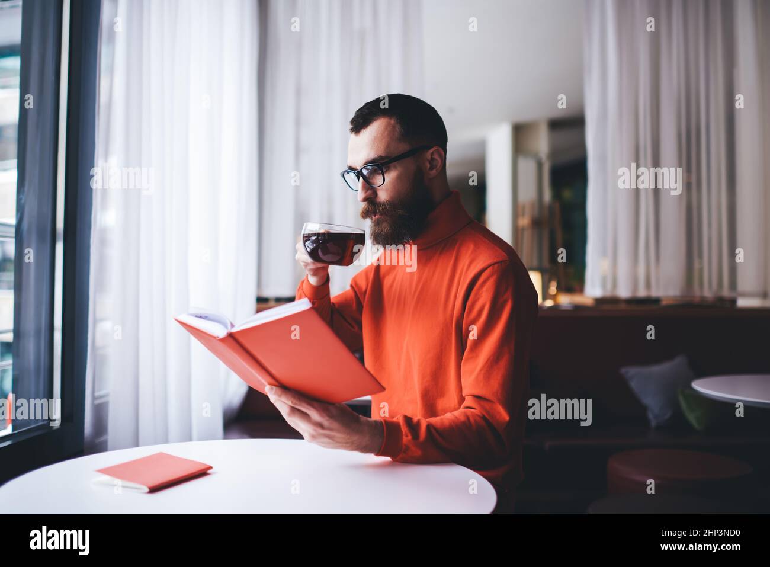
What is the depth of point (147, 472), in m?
0.983
